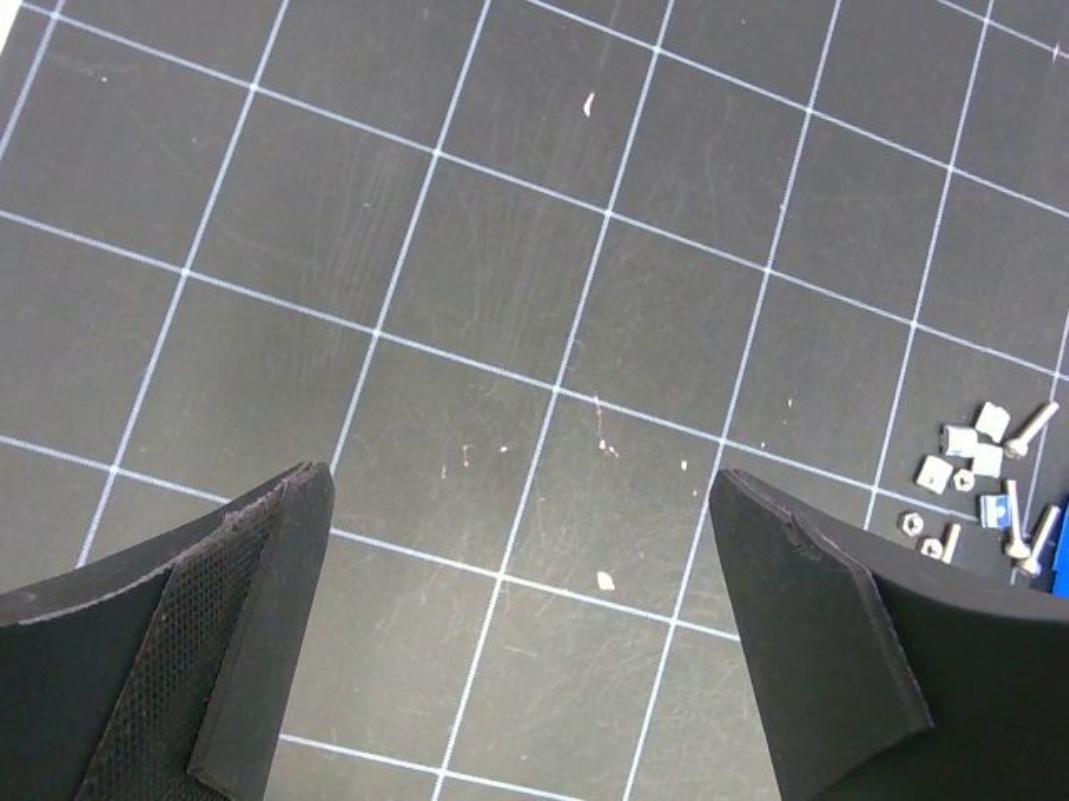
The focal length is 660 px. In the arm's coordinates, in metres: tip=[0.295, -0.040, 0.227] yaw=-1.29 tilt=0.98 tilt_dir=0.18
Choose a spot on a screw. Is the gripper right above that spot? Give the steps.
Screw: pixel (1014, 449)
Going straight down, the gripper lands at: (462, 475)
Offset right in the image ~ 0.346 m
Offset up in the image ~ 0.016 m
Image right, in the arm's axes = (cos(yaw), sin(yaw)) = (cos(-1.29), sin(-1.29)) = (0.277, -0.961)
Image up, in the arm's axes = (-sin(yaw), cos(yaw)) = (0.961, 0.277)
Move = offset right * image right + offset up * image up = 0.346 * (0.277, -0.961) + 0.016 * (0.961, 0.277) = (0.111, -0.328) m
Target = tip + move = (0.295, -0.040) + (0.111, -0.328) = (0.406, -0.368) m
Length of the move = sqrt(0.111**2 + (-0.328)**2) = 0.346 m
Lined up (within 0.02 m)? 0.346 >= 0.02, so no
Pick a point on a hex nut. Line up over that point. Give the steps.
Hex nut: pixel (911, 524)
Going straight down, the gripper lands at: (462, 475)
Offset right in the image ~ 0.273 m
Offset up in the image ~ -0.030 m
Image right, in the arm's axes = (cos(yaw), sin(yaw)) = (cos(-1.29), sin(-1.29)) = (0.277, -0.961)
Image up, in the arm's axes = (-sin(yaw), cos(yaw)) = (0.961, 0.277)
Move = offset right * image right + offset up * image up = 0.273 * (0.277, -0.961) + (-0.030) * (0.961, 0.277) = (0.047, -0.271) m
Target = tip + move = (0.295, -0.040) + (0.047, -0.271) = (0.342, -0.311) m
Length of the move = sqrt(0.047**2 + (-0.271)**2) = 0.275 m
Lined up to begin with (within 0.02 m)? 0.275 >= 0.02, so no
